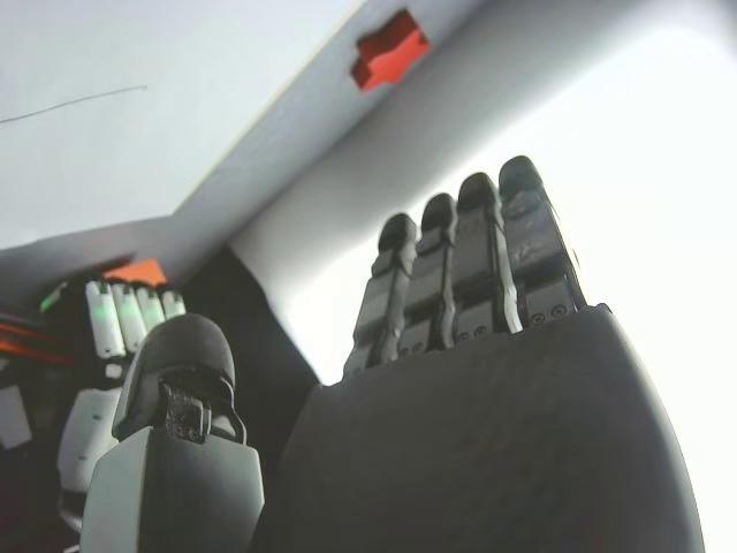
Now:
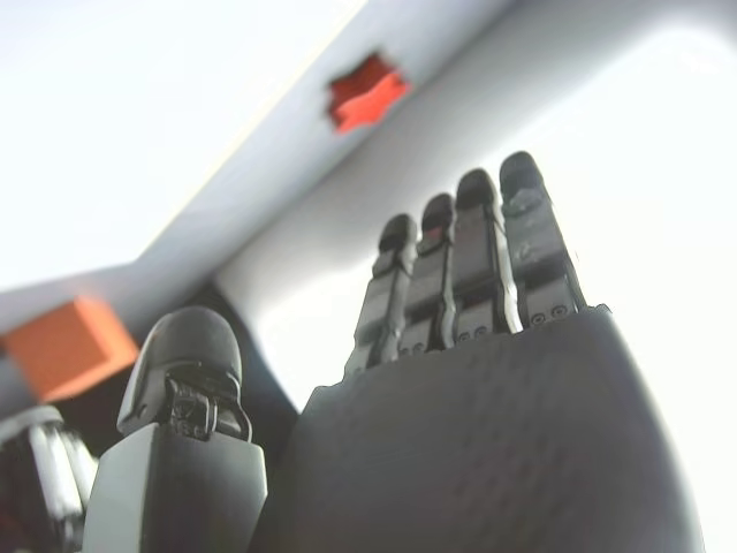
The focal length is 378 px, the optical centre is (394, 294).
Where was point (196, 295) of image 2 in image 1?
[212, 260]
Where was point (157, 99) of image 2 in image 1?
[219, 44]
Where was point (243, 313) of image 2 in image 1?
[260, 279]
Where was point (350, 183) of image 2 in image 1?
[366, 146]
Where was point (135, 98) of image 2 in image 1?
[202, 41]
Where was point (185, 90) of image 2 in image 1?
[244, 36]
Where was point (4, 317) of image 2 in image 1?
[49, 267]
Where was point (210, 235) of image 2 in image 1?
[234, 196]
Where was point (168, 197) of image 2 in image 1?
[209, 149]
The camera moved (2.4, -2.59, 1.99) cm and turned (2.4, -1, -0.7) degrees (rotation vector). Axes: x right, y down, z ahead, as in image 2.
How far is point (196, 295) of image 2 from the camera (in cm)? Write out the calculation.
In image 1: (212, 260)
Lens distortion: small
Corrected for the turn = (212, 260) rotated by (-2.4, 1, 0.7) degrees = (221, 274)
Disparity in x = 221 - 196 = 25 px
Pixels from centre = 221 - 394 = -173 px
Depth = (focal length * move right - pixels from centre * move ahead) / disparity = (378 * 2.4 - (-173) * 1.99) / 25 = (907.2 - (-344.27)) / 25 = 1251.47 / 25 = 50.1 cm
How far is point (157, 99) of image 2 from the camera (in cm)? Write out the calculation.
In image 1: (219, 44)
Lens distortion: small
Corrected for the turn = (219, 44) rotated by (-2.4, 1, 0.7) degrees = (234, 66)
Disparity in x = 234 - 157 = 77 px
Pixels from centre = 234 - 394 = -160 px
Depth = (focal length * move right - pixels from centre * move ahead) / disparity = (378 * 2.4 - (-160) * 1.99) / 77 = (907.2 - (-318.4)) / 77 = 1225.6 / 77 = 15.9 cm
